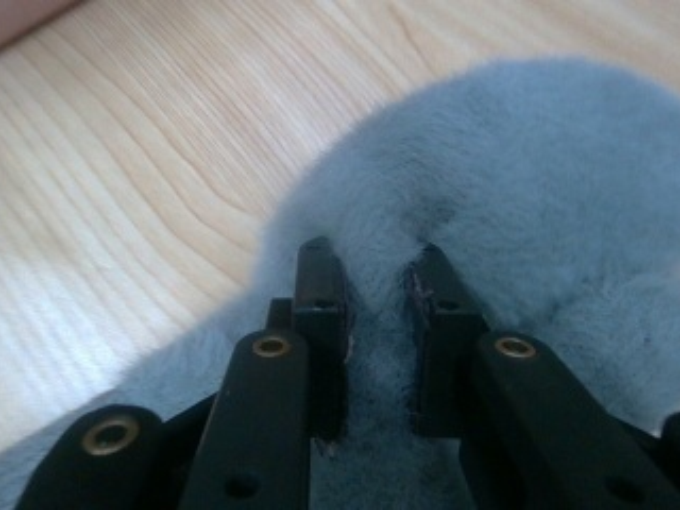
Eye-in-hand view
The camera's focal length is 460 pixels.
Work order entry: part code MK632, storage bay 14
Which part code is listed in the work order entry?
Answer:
The part code listed is MK632.
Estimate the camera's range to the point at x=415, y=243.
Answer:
0.110 m.
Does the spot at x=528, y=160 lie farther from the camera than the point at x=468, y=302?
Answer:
Yep.
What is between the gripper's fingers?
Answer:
Soft, fuzzy blue-grey material
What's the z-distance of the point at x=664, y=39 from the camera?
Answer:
Somewhere near 0.173 m.
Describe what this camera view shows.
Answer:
Two black gripper fingers reach in from the bottom of the view toward a fuzzy, blue-grey plush item. The item lies on a pale surface with a wood grain pattern, and a bit of something pinkish-brown shows in the top left corner.
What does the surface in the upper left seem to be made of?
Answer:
Light wood or wood-look laminate
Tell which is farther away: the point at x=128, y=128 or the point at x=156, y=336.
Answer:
Farther: the point at x=128, y=128
